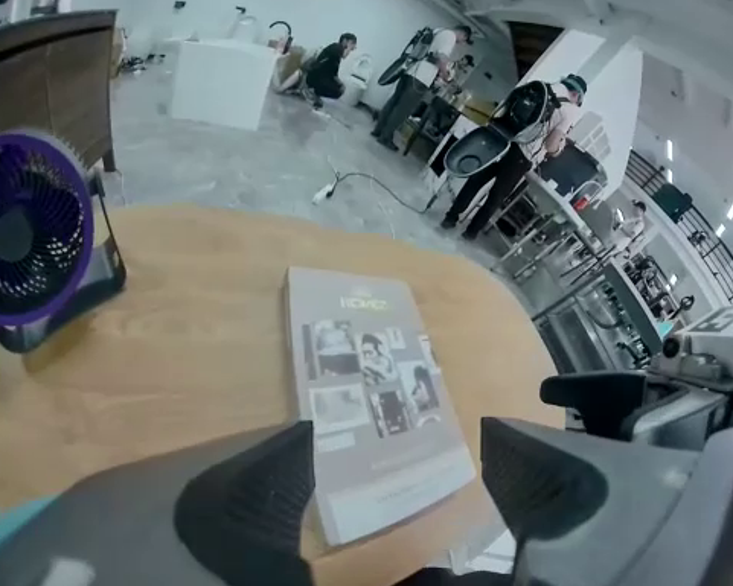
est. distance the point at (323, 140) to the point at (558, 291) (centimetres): 241
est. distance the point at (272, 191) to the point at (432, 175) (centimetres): 170
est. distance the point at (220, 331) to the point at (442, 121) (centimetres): 369
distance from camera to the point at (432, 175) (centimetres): 218
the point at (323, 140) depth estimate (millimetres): 1853
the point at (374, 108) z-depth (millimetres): 3845
